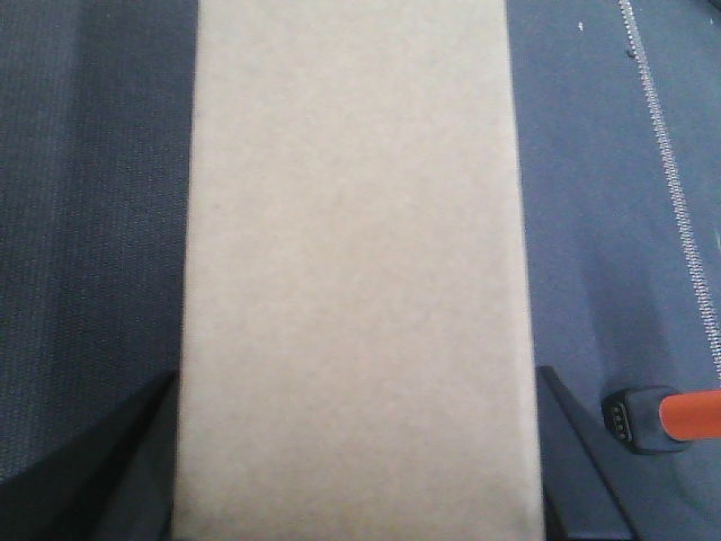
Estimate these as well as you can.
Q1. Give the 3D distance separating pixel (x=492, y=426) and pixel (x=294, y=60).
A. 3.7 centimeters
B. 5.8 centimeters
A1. B

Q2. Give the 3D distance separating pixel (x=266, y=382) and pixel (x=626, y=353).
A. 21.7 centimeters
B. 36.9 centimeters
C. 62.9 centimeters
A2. B

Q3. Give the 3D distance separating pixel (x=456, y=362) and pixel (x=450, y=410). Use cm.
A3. 0.6 centimeters

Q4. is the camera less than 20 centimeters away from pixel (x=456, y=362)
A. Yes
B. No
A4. A

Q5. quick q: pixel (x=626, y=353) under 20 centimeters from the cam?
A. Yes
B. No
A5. B

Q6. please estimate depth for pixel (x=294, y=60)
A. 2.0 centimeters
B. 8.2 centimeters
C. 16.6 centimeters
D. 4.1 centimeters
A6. B

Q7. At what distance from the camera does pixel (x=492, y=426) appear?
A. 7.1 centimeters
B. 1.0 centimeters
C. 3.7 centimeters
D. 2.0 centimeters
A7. A

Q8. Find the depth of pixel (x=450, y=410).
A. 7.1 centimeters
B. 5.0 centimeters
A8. A

